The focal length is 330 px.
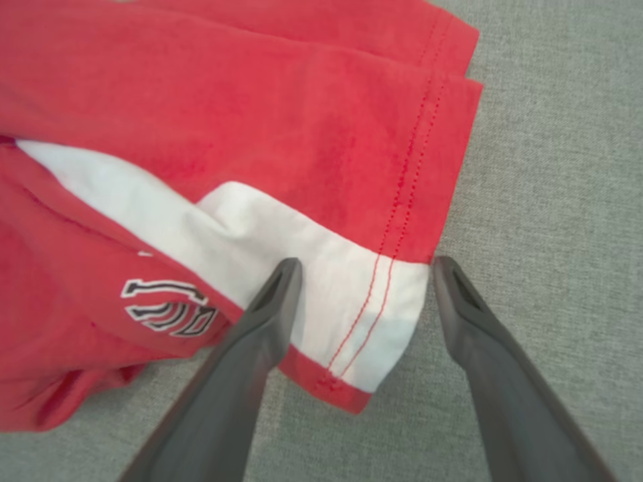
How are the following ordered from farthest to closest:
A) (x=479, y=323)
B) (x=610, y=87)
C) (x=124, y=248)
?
(x=610, y=87) → (x=124, y=248) → (x=479, y=323)

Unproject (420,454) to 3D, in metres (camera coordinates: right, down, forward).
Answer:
(0.036, 0.078, 0.118)

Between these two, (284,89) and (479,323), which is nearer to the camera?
(479,323)

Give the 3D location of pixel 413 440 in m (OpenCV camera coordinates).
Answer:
(0.034, 0.073, 0.119)

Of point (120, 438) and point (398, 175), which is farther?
point (120, 438)

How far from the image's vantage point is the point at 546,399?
0.059 meters

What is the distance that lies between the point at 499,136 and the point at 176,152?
0.425 ft

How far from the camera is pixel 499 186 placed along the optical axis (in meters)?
0.129

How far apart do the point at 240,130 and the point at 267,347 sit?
0.287 ft

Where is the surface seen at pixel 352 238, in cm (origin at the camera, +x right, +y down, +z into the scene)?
(1.0, -0.1, 10.8)

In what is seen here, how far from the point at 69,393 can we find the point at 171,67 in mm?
127

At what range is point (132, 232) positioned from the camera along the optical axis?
10.0 centimetres

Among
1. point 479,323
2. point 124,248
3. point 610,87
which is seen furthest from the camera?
point 610,87

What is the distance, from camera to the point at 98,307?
0.097 m

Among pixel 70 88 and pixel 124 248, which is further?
pixel 70 88

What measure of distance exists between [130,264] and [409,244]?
83 millimetres

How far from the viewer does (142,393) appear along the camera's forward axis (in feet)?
0.456

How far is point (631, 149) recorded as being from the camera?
0.124 meters

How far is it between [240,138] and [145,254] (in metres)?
0.056

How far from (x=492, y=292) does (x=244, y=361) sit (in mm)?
96

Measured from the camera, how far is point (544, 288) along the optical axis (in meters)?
0.119

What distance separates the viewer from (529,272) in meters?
0.121

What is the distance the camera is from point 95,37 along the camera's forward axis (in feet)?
0.483
